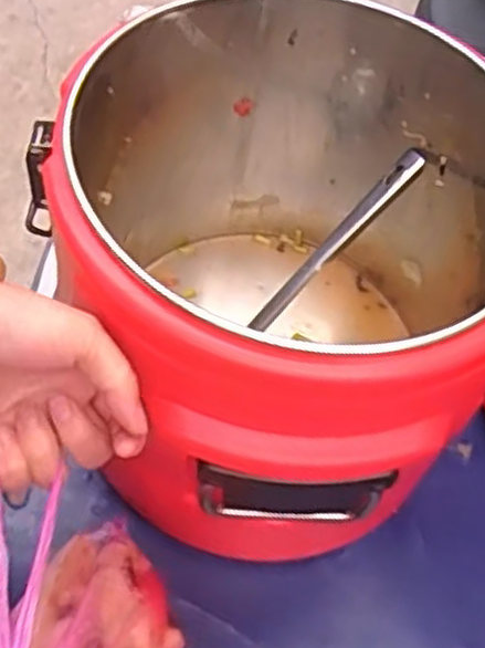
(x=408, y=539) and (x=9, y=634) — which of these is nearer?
(x=9, y=634)

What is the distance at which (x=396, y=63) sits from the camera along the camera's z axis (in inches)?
20.92

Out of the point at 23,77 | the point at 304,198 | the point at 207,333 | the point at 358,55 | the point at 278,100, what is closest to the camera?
the point at 207,333

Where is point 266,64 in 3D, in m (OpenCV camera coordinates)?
(0.018, -0.197, 0.590)

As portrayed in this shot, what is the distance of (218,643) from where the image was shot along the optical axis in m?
0.580

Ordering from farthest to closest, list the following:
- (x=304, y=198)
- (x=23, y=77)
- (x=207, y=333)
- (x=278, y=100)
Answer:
(x=23, y=77)
(x=304, y=198)
(x=278, y=100)
(x=207, y=333)

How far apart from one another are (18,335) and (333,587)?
0.342 m

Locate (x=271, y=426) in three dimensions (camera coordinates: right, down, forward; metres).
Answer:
(0.014, 0.049, 0.407)

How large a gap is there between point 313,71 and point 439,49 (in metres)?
0.101

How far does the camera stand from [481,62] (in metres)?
0.495

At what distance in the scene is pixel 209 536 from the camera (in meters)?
0.568

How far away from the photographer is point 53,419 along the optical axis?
0.400 meters

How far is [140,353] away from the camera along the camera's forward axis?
15.56 inches

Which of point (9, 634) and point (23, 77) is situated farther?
point (23, 77)

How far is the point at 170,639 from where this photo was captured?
0.509 metres

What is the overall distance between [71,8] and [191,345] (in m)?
1.932

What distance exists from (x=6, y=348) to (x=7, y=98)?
1652 mm

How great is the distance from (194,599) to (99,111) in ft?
1.128

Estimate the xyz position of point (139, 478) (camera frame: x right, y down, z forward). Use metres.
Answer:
(-0.066, 0.098, 0.538)

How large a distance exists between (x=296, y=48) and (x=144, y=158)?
0.208m

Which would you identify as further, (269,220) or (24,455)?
(269,220)

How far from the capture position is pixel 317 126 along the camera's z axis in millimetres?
614

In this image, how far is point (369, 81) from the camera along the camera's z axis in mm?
558
